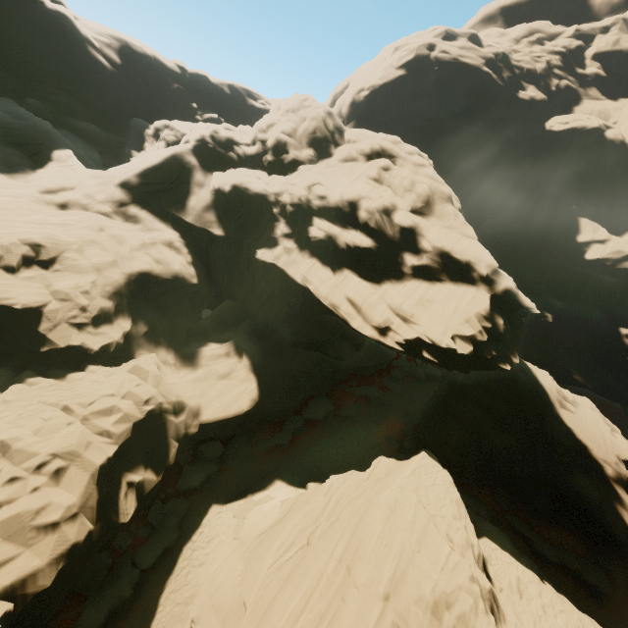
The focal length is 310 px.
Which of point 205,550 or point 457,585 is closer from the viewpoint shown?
point 457,585

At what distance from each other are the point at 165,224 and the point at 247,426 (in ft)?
62.9

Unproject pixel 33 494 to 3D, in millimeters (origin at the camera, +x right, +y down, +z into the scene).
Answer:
(-11452, 7361, 12836)

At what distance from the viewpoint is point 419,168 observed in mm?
28359

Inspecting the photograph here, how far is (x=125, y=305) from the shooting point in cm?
2223

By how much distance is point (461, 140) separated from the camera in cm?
6184

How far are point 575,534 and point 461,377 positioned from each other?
13.7m

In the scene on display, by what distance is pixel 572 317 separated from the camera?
47.9m

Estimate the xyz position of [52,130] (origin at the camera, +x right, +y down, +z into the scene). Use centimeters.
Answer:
(-2497, -1757, 2998)

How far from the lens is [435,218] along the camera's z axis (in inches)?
1020

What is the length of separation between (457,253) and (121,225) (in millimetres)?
27015

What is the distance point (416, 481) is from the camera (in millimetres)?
16781

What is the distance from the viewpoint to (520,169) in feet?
193

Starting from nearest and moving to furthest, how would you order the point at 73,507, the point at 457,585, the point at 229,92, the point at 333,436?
the point at 457,585 < the point at 73,507 < the point at 333,436 < the point at 229,92

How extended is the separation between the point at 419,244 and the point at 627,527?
24582 mm

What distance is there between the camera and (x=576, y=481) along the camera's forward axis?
23469mm

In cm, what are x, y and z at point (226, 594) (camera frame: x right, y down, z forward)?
(-444, 1418, 1589)

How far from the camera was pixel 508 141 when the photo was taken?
58406 millimetres

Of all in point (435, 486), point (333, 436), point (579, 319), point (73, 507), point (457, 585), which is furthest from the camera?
point (579, 319)

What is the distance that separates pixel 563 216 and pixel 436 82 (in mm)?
34554

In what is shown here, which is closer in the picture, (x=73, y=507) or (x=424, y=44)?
(x=73, y=507)

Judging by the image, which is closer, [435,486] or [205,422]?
[435,486]

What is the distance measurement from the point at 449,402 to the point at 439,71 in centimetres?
6347
